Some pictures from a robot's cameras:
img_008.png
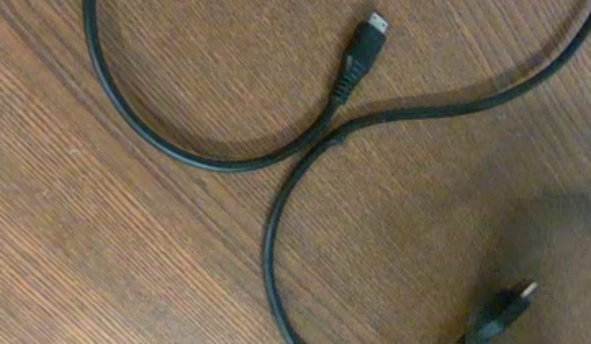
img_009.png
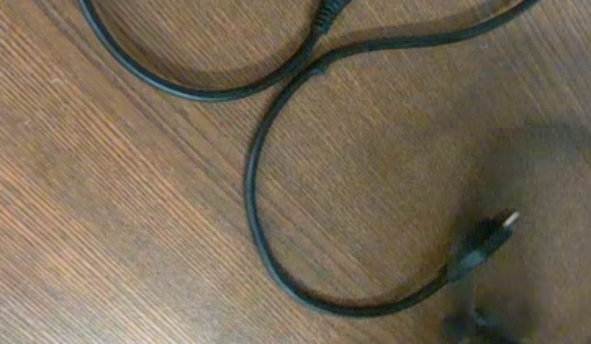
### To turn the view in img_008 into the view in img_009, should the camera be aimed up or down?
Down

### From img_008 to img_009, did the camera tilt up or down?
Down

